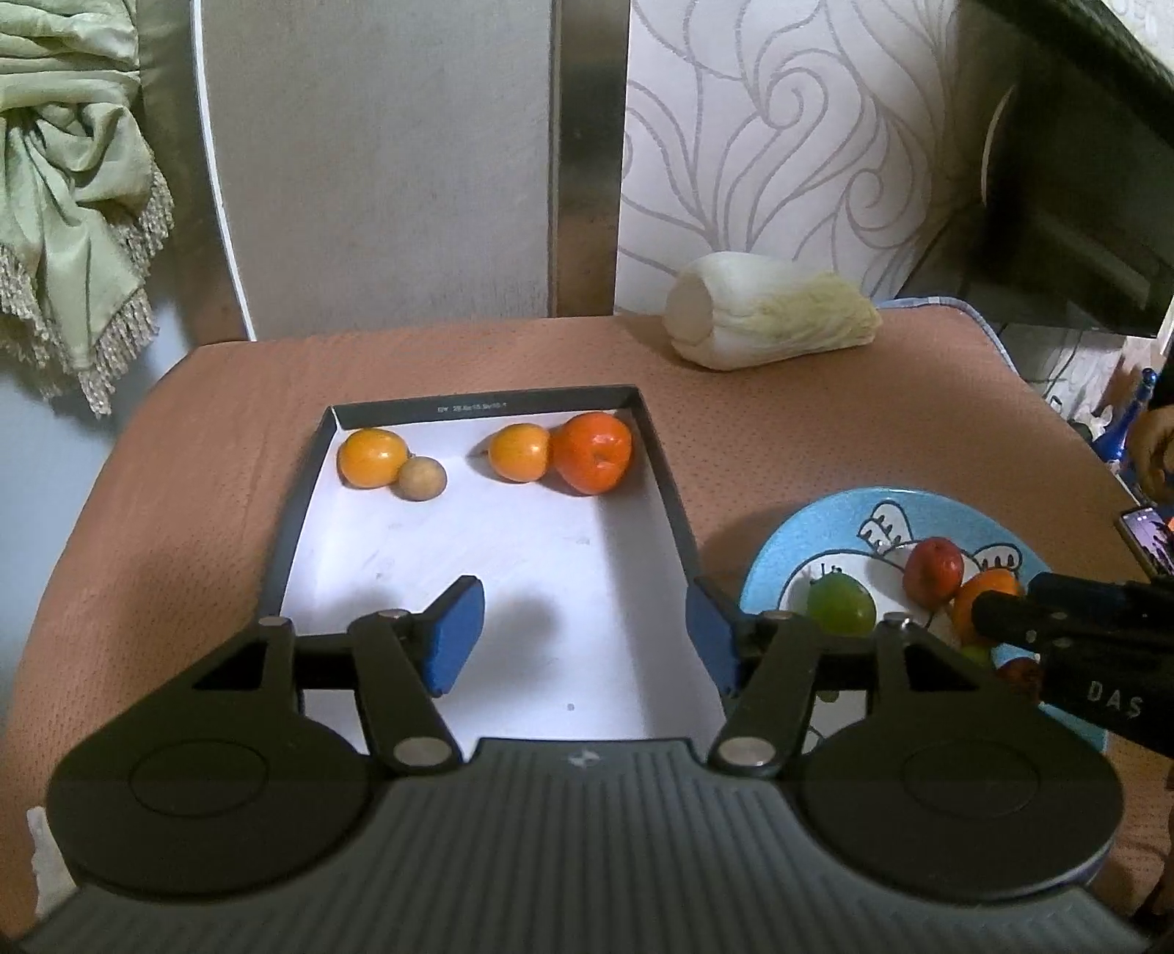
Which side edge of the frame is the green fruit at pixel x=841, y=604 closest to: left or right?
right

Suppose a bug flipped the camera feed horizontally. Would the orange at pixel x=519, y=448 then show up to the left or right of the green fruit at pixel x=841, y=604?
right

To hide the part of the blue plate at pixel x=862, y=531, which half of the photo should you cover, the right or left?
right

Trimming the picture strip by strip from its bottom, does the green fruit at pixel x=841, y=604 survive longer than the orange at pixel x=519, y=448?
no

